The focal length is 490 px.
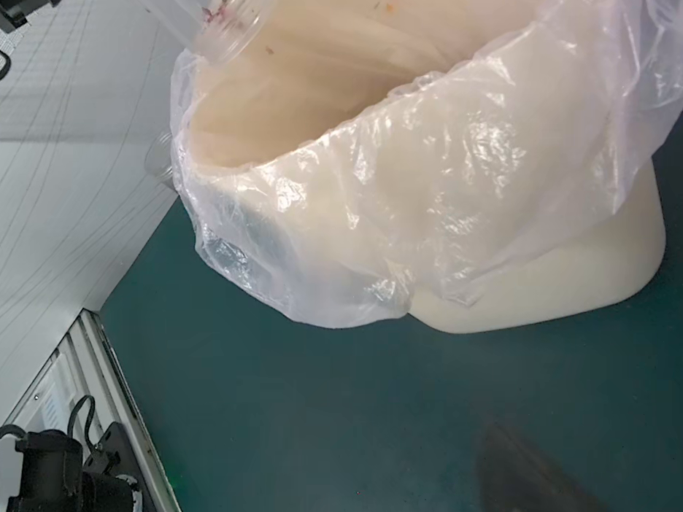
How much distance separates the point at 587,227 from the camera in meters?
0.217

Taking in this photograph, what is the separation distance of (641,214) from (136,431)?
0.513m

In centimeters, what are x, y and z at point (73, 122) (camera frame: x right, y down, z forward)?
(-36.9, -17.1, 60.4)

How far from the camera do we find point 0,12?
169 millimetres

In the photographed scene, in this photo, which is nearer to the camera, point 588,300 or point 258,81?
point 258,81

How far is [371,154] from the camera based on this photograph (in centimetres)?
20.0

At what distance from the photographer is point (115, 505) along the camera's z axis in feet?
1.595

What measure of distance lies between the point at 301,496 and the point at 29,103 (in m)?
0.532

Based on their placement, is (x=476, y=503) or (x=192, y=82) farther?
(x=476, y=503)

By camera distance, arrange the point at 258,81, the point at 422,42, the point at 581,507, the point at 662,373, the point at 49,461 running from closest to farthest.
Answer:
the point at 581,507
the point at 258,81
the point at 662,373
the point at 422,42
the point at 49,461

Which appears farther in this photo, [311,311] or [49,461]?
[49,461]

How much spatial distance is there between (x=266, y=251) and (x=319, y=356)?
26.6cm

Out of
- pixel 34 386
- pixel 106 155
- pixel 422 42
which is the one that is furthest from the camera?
pixel 34 386

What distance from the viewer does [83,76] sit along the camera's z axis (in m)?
0.591

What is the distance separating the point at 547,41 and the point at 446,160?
0.049 m

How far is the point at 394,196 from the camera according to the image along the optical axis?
210 mm

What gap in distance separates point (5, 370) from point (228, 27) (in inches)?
26.91

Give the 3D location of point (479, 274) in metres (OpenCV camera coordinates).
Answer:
(0.053, 0.005, 0.221)

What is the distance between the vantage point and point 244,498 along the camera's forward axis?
0.472 m

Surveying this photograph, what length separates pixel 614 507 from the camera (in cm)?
35.7

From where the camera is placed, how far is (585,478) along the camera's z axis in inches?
14.47

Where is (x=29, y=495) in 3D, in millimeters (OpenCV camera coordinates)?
(-269, 193, 408)

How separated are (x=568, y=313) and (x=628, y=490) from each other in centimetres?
9.8
